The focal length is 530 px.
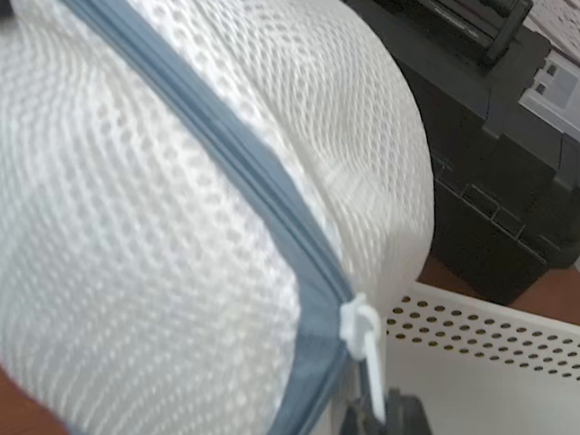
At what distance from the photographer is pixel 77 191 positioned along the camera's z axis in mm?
113

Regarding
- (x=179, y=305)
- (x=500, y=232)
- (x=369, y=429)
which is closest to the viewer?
(x=369, y=429)

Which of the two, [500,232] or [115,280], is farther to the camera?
[500,232]

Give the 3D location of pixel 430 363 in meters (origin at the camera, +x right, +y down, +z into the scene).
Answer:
(0.122, 0.113, 0.457)

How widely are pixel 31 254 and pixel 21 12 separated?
0.046m

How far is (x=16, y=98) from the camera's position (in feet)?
0.388

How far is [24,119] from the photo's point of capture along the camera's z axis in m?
0.117

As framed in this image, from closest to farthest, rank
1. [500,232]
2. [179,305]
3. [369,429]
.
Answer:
1. [369,429]
2. [179,305]
3. [500,232]

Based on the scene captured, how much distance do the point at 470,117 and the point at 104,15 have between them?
37.4 cm

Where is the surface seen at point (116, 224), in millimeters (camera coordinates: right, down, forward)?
(-32, 0, 112)

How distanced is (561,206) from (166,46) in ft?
1.300

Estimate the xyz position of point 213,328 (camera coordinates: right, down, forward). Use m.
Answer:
(-0.013, 0.019, 0.111)

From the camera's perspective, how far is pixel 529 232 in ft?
1.442

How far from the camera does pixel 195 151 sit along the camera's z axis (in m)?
0.106

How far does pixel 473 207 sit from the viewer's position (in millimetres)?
459

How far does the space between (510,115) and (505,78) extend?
4.4 centimetres

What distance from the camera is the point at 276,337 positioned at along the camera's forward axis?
10.9cm

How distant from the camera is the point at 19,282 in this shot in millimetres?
128

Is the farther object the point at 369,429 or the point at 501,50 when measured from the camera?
the point at 501,50

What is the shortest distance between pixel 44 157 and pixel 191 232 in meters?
0.034

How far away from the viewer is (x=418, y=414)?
9.0cm

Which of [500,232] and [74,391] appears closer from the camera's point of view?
[74,391]

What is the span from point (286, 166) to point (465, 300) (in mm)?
348
